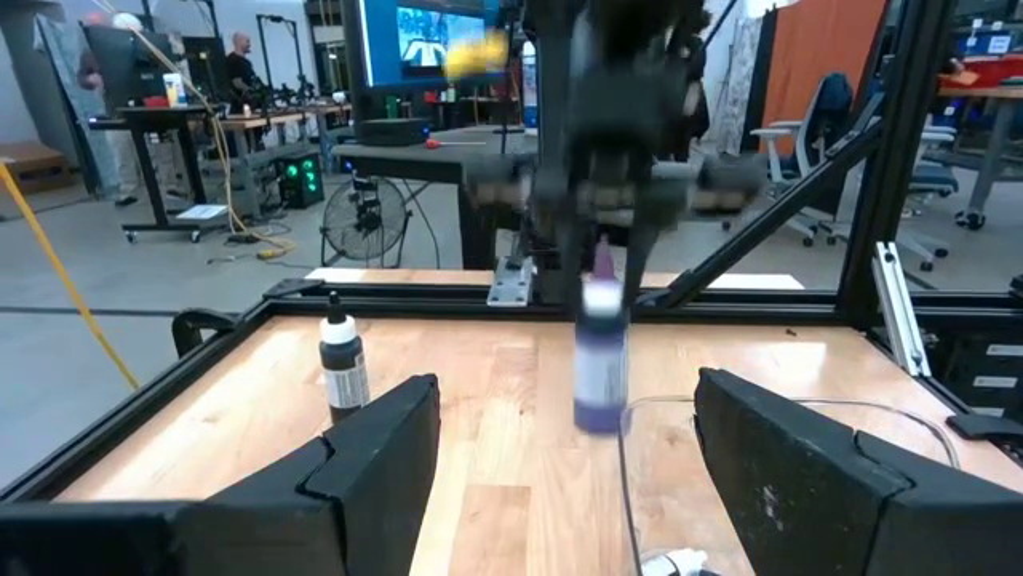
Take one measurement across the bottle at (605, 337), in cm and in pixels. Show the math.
Actual size: about 3.2 cm
Edges: (576, 337), (625, 337)
Size in pixels = 625 - 576 = 49 px
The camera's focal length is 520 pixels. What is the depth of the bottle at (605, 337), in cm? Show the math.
Depth = focal length * actual size / size in pixels = 520 * 3.2 / 49 = 34.0 cm
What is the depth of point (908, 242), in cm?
314.9
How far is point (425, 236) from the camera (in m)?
3.472
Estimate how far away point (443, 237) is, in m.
3.402
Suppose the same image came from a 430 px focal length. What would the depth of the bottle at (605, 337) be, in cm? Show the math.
Depth = focal length * actual size / size in pixels = 430 * 3.2 / 49 = 28.1 cm
